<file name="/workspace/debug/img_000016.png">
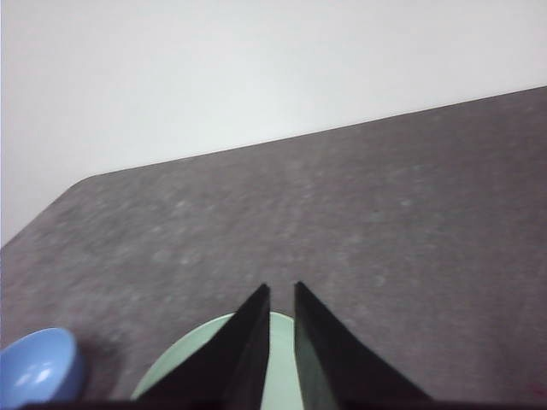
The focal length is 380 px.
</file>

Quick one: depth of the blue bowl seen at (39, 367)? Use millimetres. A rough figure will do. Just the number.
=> 460
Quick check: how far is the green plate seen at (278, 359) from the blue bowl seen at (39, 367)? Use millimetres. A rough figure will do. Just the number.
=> 299
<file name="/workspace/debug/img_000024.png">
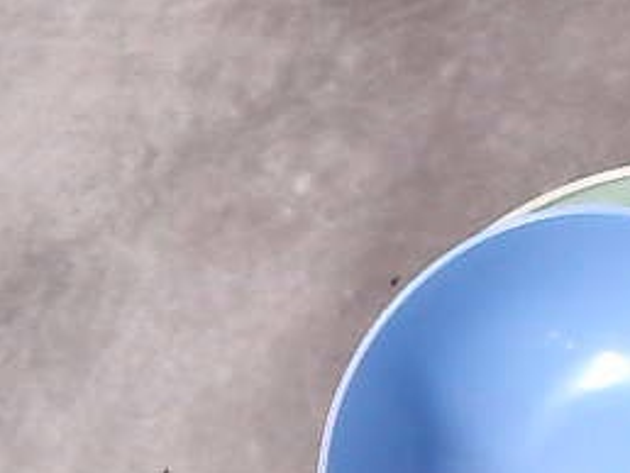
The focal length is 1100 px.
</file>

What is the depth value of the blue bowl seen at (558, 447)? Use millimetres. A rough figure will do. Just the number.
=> 336
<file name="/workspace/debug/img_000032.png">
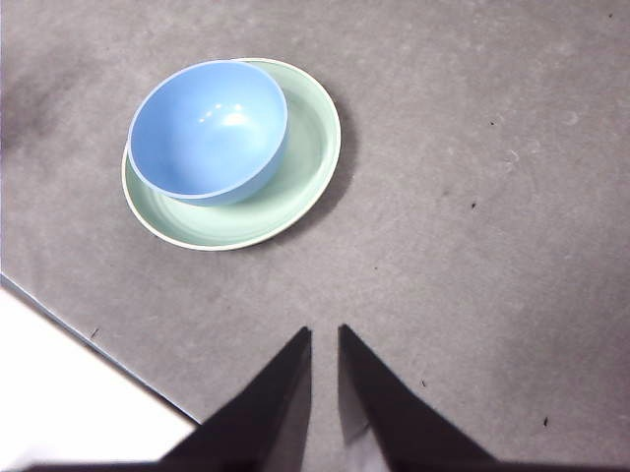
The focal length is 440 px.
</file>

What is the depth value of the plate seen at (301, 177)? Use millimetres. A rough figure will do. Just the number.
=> 392
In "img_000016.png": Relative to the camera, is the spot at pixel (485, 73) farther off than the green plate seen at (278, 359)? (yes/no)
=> Yes
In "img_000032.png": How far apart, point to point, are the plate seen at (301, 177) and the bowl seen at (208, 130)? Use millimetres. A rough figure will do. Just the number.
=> 100
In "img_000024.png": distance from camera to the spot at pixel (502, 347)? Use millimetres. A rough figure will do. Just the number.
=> 341
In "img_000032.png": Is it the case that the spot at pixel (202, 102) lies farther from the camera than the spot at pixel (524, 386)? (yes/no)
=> Yes
